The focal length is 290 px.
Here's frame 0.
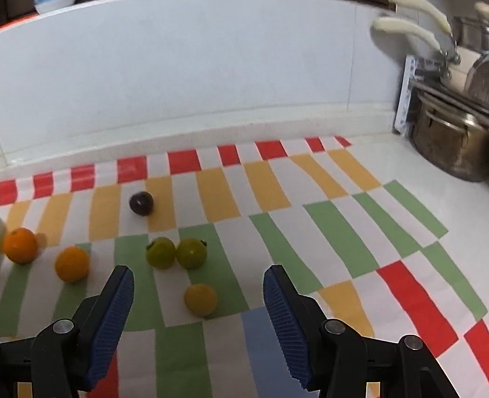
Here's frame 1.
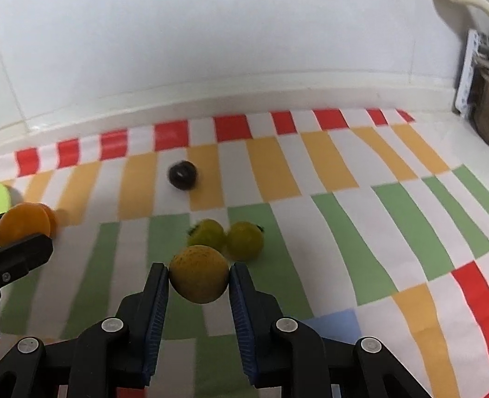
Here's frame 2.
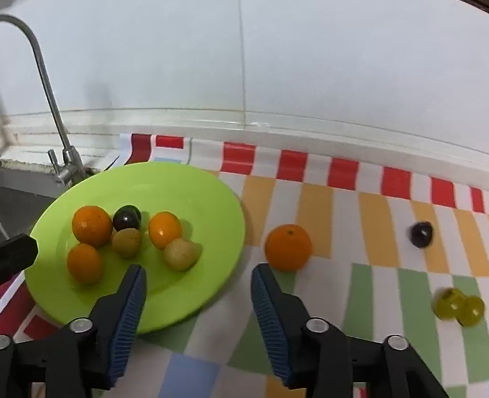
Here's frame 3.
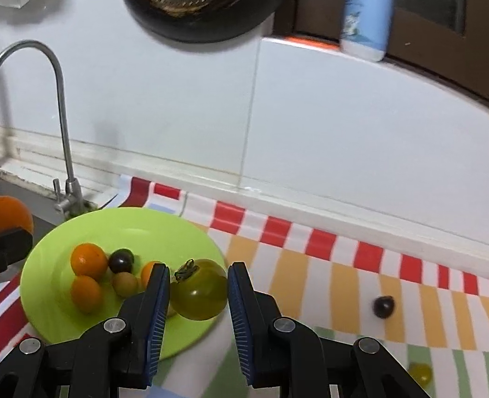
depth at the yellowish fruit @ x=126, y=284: 24.7 centimeters
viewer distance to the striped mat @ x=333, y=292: 31.6 centimeters
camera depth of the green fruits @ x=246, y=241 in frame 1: 20.0 centimeters
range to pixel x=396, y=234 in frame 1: 22.5 centimeters
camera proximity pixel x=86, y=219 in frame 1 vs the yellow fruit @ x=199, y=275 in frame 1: the yellow fruit @ x=199, y=275 in frame 1
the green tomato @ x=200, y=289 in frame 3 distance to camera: 11.8 centimeters
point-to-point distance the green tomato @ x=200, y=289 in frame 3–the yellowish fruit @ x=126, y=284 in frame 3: 16.4 centimeters
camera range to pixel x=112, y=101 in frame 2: 37.0 centimeters
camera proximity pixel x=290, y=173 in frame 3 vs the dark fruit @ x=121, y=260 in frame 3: the dark fruit @ x=121, y=260 in frame 3
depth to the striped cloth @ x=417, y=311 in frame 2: 20.4 centimeters
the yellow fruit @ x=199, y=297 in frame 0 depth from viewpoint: 20.8 centimeters
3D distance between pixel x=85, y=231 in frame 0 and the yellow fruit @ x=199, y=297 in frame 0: 17.0 centimeters
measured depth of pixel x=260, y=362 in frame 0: 18.5 centimeters
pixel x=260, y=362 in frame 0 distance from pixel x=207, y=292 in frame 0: 6.9 centimeters
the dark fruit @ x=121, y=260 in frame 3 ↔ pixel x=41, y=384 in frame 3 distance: 23.5 centimeters
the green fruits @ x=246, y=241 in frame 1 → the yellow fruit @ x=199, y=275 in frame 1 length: 9.0 centimeters
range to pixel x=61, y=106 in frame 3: 28.5 centimeters
